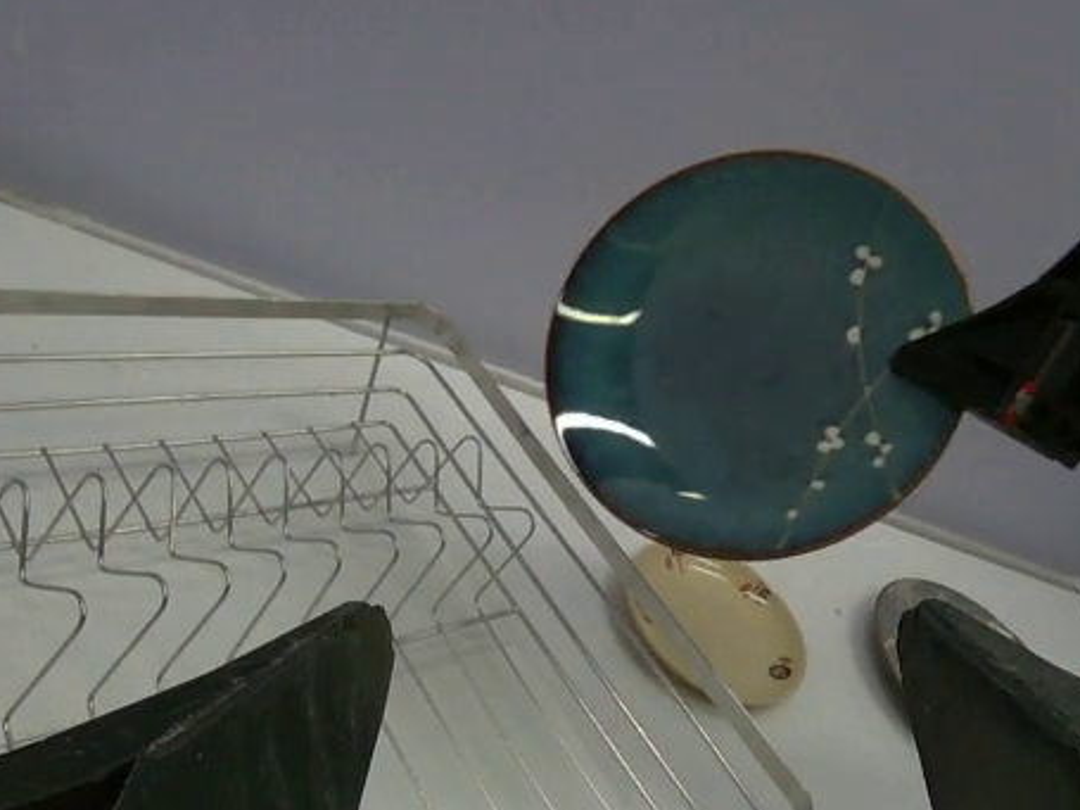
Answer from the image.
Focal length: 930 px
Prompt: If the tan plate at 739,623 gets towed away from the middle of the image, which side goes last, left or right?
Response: left

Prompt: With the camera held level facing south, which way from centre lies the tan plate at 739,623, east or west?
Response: west

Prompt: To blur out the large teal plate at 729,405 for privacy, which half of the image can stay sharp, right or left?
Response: left

